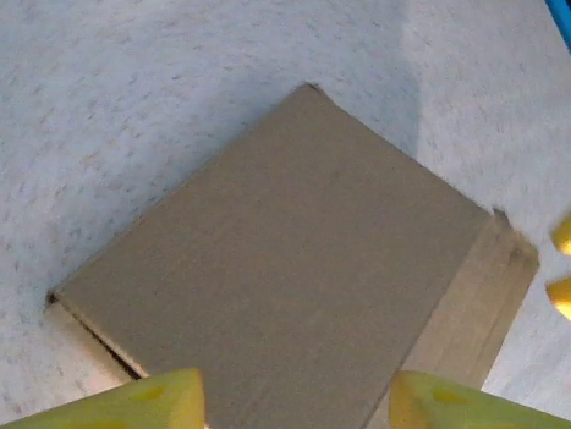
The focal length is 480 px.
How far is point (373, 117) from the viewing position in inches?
14.93

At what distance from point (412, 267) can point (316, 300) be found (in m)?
0.06

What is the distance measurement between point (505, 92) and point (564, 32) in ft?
0.66

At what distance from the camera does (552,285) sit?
270mm

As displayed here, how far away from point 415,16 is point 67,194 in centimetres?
34.9

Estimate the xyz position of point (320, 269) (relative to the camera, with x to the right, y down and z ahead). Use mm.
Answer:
(17, 27, 232)

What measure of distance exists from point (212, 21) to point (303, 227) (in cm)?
17.9

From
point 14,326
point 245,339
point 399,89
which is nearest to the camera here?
point 245,339

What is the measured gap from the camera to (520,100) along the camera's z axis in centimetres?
48.4

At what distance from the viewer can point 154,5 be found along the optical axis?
31.6 cm

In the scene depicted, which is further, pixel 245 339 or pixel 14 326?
pixel 14 326

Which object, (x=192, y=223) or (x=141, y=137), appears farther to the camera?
(x=141, y=137)

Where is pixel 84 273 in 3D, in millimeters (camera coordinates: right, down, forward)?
(-87, 26, 206)

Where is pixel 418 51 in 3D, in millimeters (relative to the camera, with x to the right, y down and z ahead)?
(121, -147, 429)

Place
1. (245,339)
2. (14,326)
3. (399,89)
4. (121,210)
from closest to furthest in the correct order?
(245,339), (14,326), (121,210), (399,89)

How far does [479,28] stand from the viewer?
0.49m

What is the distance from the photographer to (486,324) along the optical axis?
241 millimetres

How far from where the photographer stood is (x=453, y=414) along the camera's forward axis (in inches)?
2.70

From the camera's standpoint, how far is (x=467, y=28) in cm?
47.6

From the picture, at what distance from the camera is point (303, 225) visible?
0.24 metres

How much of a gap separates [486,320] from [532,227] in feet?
0.76

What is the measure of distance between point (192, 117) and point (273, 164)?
0.08m
